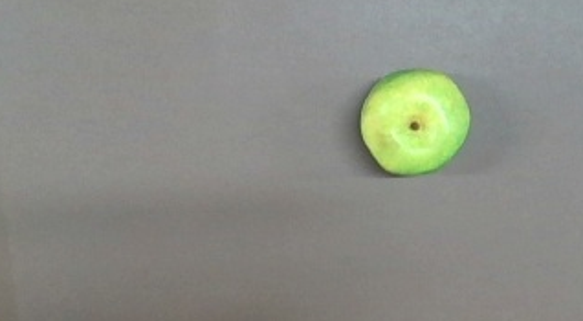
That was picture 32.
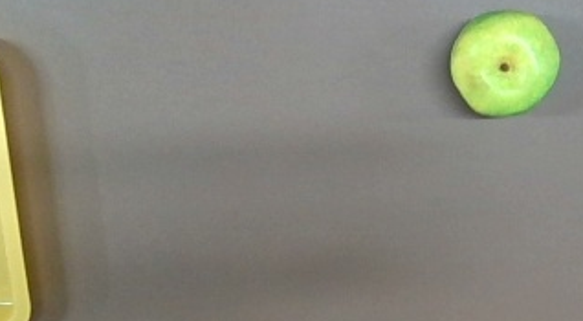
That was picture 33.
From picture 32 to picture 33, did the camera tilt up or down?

down

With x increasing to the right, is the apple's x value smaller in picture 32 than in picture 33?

yes

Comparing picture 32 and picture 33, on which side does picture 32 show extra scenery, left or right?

right

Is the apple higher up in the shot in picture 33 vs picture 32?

yes

